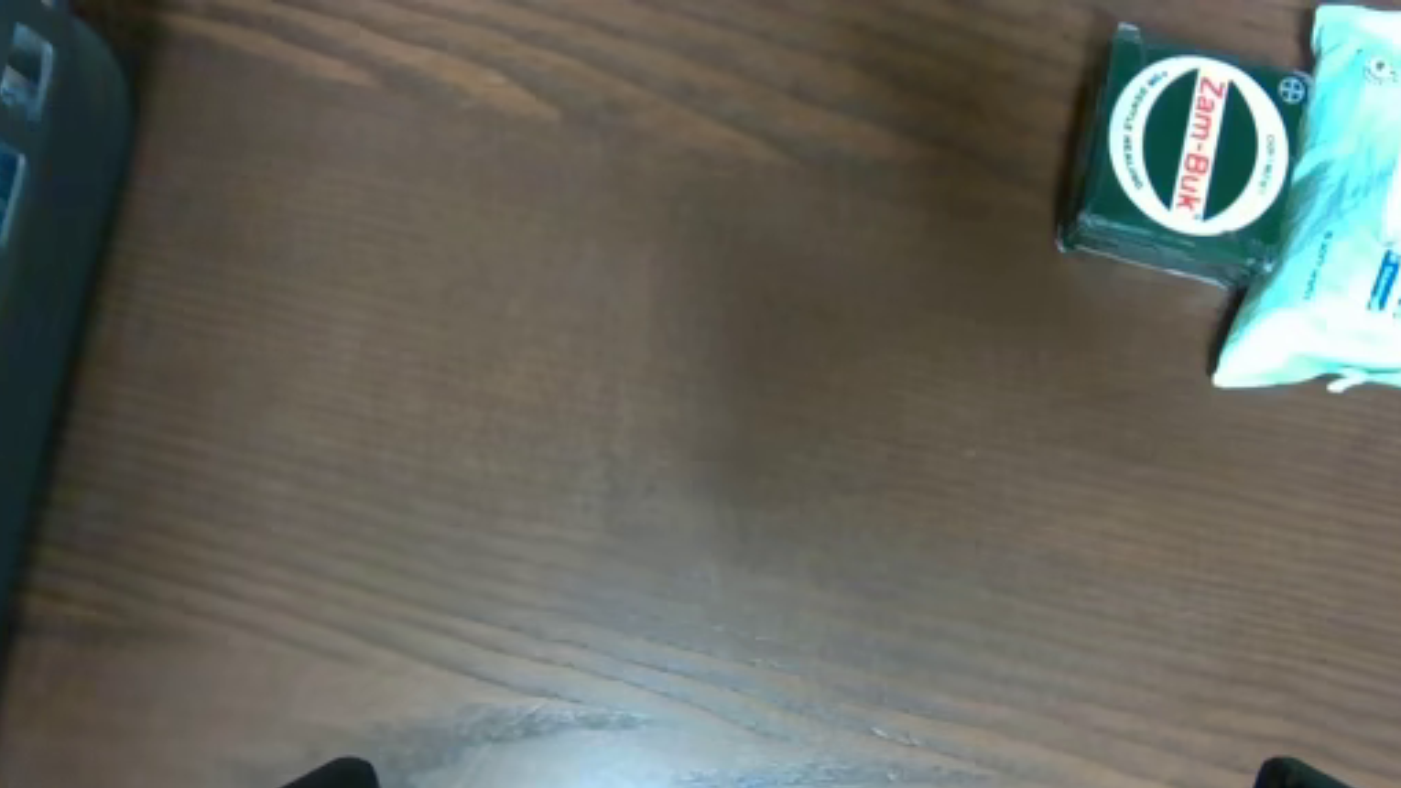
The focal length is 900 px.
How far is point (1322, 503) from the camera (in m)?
0.29
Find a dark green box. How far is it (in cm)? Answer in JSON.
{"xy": [1193, 127], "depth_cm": 26.7}
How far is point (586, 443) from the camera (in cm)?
28.2
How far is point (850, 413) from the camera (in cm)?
28.5
